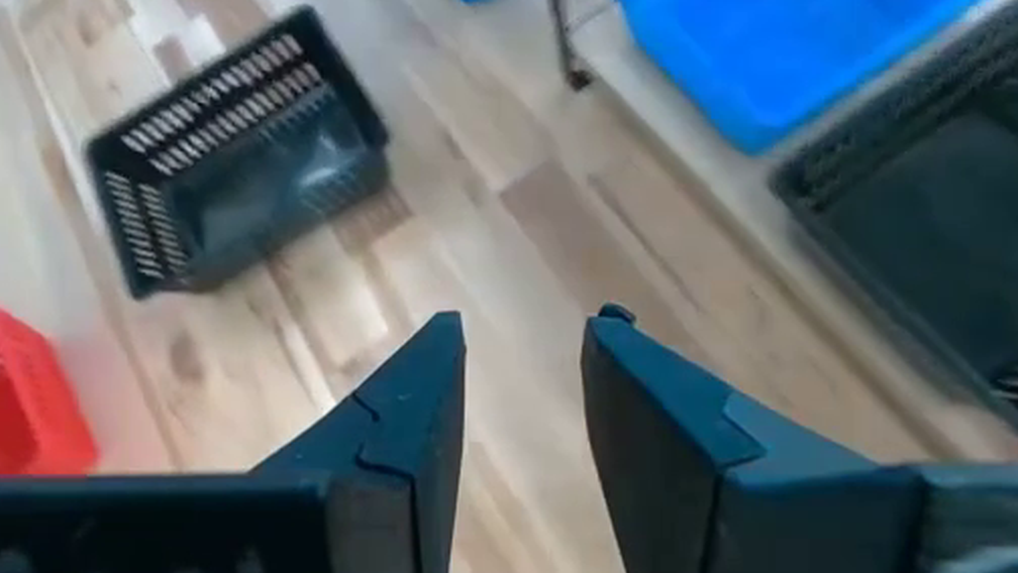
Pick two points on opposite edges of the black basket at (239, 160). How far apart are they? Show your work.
Real span ≈ 11.0 cm
Opposite edges: (182, 83), (278, 244)
Span in the image = √((278 − 182)² + (244 − 83)²) = 187 px
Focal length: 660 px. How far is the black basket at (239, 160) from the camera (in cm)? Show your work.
Distance from the camera = focal length × real span ÷ span in the image = 660 × 11.0 ÷ 187 = 38.8 cm
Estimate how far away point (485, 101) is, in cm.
38.3
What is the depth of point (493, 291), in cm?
34.3
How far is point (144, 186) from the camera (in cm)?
39.4
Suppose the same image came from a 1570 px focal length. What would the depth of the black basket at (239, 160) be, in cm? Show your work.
Distance from the camera = focal length × real span ÷ span in the image = 1570 × 11.0 ÷ 187 = 92.4 cm
